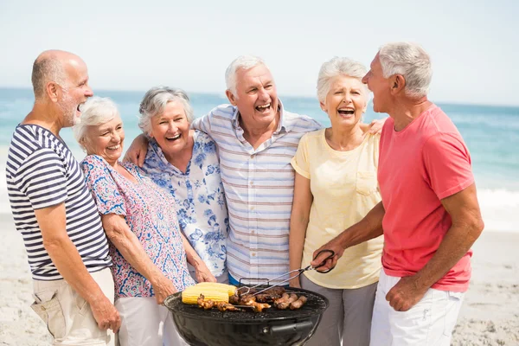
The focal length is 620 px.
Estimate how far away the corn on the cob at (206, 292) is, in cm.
327.7
